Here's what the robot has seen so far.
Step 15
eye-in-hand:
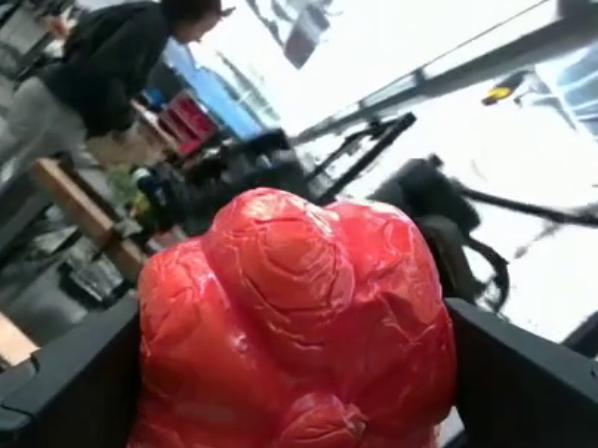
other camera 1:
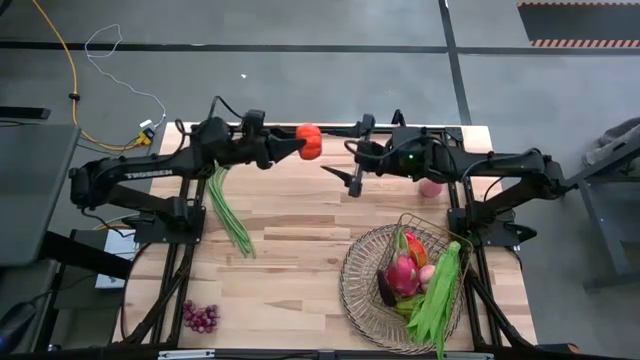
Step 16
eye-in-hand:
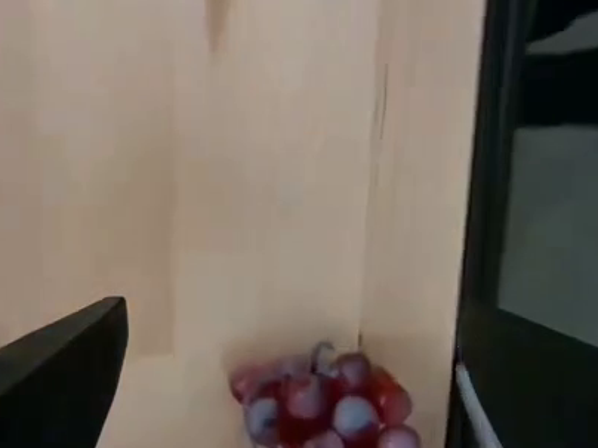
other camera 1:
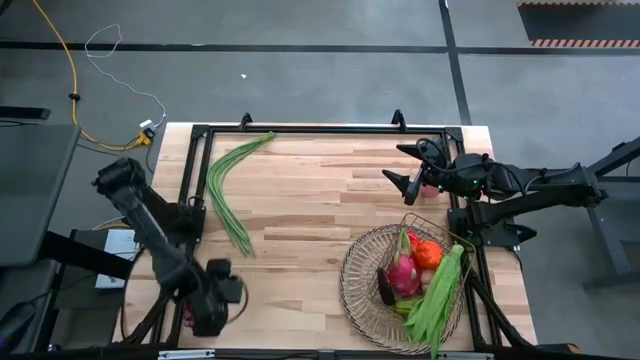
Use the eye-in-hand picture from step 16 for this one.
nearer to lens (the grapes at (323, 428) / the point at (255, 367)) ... The grapes at (323, 428).
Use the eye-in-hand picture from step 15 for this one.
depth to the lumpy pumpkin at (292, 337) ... 0.08 m.
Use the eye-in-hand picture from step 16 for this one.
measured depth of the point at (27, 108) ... 0.19 m.
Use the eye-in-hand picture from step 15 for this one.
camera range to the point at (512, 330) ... 0.09 m.
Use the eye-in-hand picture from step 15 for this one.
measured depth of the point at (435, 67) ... 2.47 m.
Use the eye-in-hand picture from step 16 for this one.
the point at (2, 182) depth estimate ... 0.19 m.
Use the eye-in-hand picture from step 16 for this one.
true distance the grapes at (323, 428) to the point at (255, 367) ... 0.05 m.
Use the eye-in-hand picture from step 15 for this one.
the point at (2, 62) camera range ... 5.13 m.
